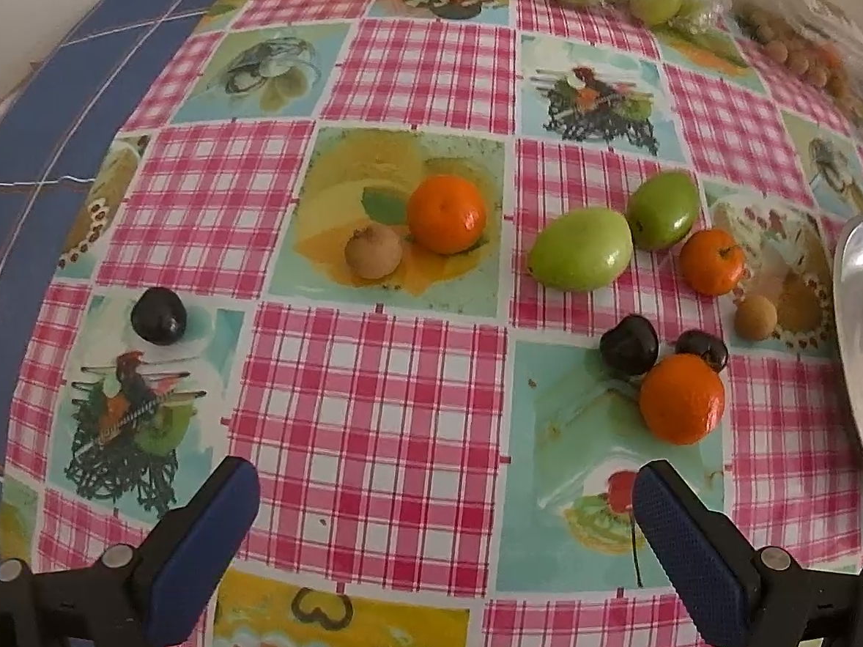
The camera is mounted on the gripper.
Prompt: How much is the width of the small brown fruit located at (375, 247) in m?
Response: About 0.026 m across.

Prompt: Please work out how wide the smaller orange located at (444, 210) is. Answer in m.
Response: It's about 0.037 m across.

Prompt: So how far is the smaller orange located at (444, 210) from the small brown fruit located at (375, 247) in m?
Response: ~0.035 m

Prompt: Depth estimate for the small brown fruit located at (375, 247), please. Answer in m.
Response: Approximately 0.200 m.

